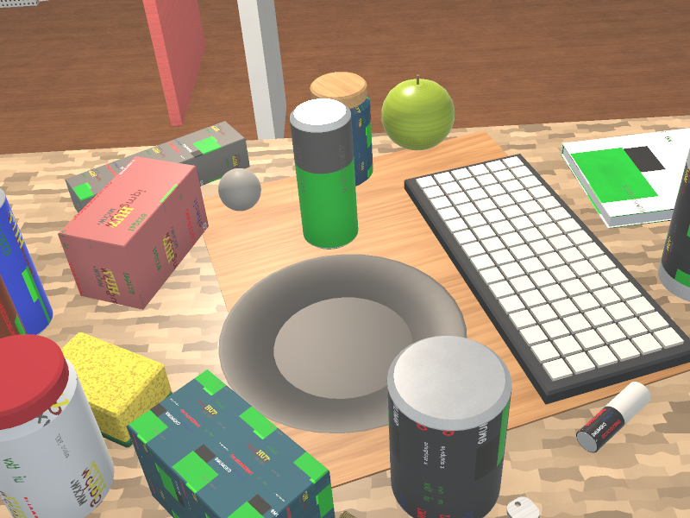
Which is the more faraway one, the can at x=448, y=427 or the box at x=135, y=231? box
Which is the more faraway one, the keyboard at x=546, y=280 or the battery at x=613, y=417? keyboard
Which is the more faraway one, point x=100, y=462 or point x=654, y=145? point x=654, y=145
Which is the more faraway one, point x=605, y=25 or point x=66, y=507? point x=605, y=25
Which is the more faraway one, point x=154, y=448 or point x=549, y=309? point x=549, y=309
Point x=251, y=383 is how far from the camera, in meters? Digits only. 0.601
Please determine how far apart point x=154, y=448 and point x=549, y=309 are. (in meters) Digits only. 0.332
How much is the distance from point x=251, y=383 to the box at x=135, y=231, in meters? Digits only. 0.168
